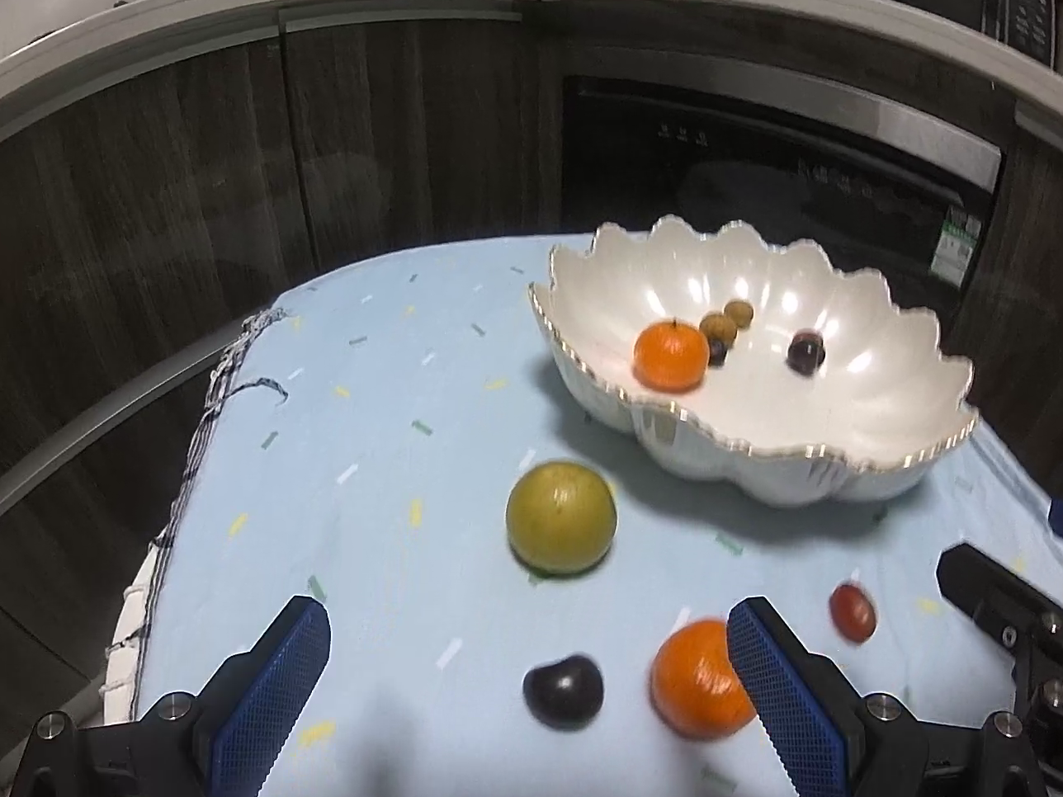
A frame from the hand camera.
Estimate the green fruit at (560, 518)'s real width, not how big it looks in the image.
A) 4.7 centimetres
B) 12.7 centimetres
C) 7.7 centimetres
A

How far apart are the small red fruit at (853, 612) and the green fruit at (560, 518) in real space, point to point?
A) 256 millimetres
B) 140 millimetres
B

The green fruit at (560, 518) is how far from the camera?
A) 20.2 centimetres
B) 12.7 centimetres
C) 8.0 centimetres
A

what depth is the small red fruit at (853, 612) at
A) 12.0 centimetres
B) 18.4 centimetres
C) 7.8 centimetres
B

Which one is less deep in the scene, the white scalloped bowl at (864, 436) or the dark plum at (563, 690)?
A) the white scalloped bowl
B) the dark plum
B

